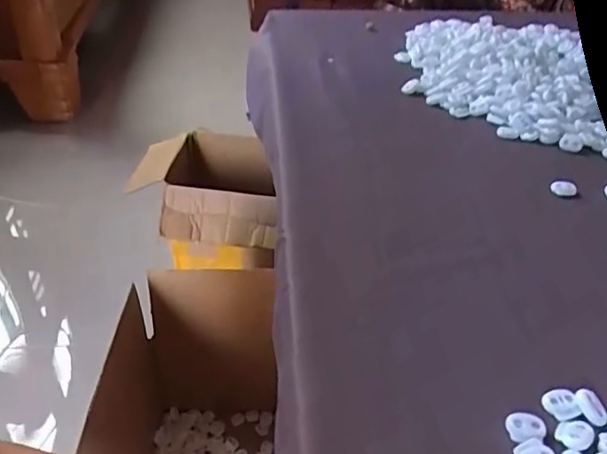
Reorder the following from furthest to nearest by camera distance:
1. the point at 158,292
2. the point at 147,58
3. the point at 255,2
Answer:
the point at 255,2
the point at 147,58
the point at 158,292

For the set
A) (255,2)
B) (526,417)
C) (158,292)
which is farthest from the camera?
(255,2)

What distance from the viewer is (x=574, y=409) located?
1.149 ft

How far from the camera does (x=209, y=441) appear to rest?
888mm

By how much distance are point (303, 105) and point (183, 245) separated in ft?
1.68

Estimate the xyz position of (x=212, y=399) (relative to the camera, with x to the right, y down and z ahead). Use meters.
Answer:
(-0.148, 0.281, 0.933)

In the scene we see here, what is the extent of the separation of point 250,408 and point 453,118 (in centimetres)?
57.5

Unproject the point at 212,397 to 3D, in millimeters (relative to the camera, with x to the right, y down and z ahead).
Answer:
(-148, 278, 933)

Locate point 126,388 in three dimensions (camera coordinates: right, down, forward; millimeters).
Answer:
(-272, 248, 880)

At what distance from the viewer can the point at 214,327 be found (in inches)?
33.40

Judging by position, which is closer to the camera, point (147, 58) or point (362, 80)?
point (362, 80)

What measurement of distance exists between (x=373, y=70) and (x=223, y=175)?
0.53 m

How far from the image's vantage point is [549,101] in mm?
646

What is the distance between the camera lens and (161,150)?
1.24 m

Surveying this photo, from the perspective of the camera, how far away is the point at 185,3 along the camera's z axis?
248.1cm

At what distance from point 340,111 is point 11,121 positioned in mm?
1308

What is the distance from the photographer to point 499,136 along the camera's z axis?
62.0 cm

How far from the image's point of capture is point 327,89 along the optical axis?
27.50 inches

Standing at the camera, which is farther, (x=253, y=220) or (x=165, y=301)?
(x=253, y=220)

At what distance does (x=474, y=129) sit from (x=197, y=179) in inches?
27.27

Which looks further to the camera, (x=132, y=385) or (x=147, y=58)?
(x=147, y=58)

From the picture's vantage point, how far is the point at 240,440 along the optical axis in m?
0.89

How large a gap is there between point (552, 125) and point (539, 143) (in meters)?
0.03
